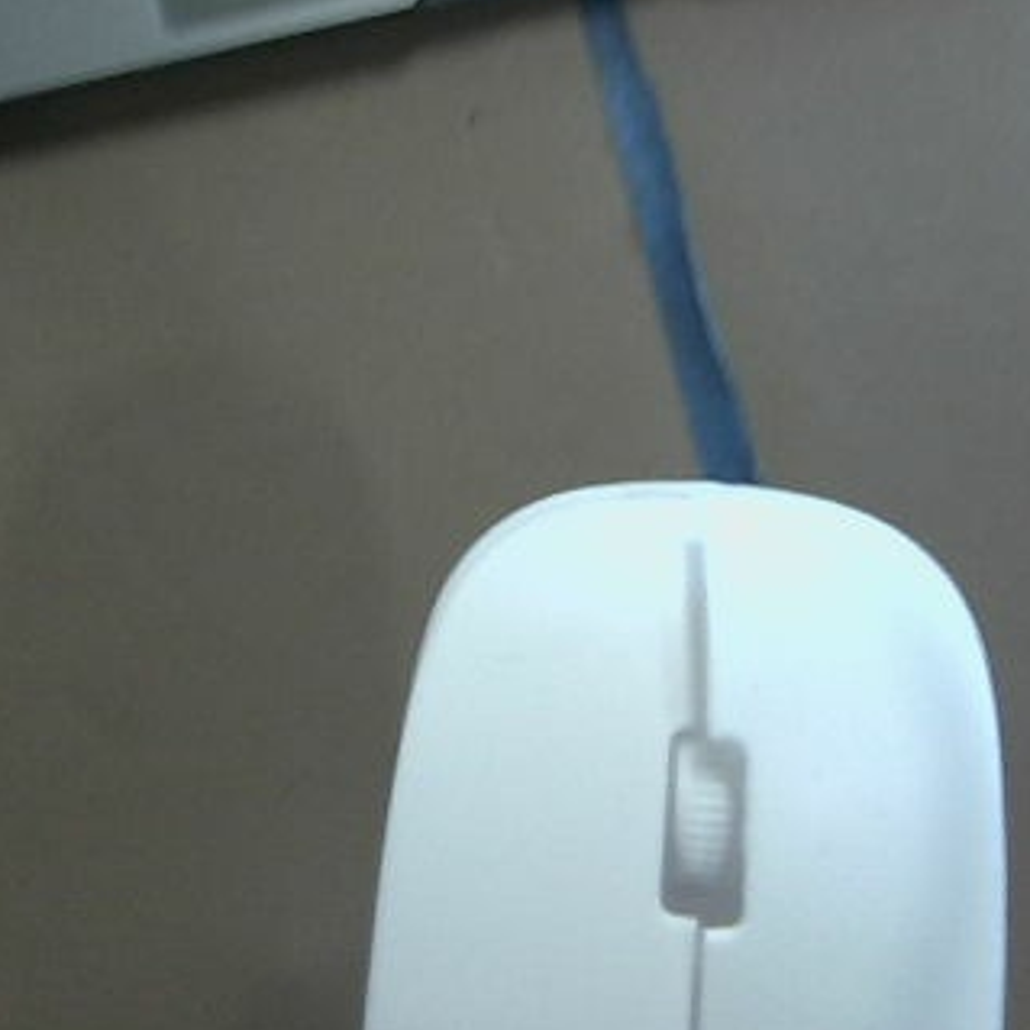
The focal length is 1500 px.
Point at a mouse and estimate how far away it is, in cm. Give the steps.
Location: (692, 857)
Edges: (392, 789), (999, 789)
Apparent span = 999 − 392 = 607 px
Actual span ≈ 5.0 cm
Depth = focal length × actual span ÷ apparent span = 1500 × 5.0 ÷ 607 = 12.4 cm
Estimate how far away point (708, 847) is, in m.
0.120
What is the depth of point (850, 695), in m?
0.124
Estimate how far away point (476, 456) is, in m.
0.248
